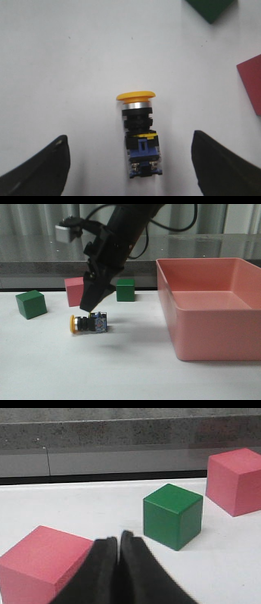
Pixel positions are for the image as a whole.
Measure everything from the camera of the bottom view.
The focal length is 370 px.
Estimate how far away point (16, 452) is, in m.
0.543
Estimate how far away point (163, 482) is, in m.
0.554
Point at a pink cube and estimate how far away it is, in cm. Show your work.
Pixel: (45, 569)
Endpoints: (2, 601), (70, 533)
Apparent size = √((70 - 2)² + (601 - 533)²) = 96 px
Physical size ≈ 8.1 cm
Distance from the camera = focal length × physical size / apparent size = 370 × 8.1 / 96 = 31.2 cm
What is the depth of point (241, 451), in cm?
49.9
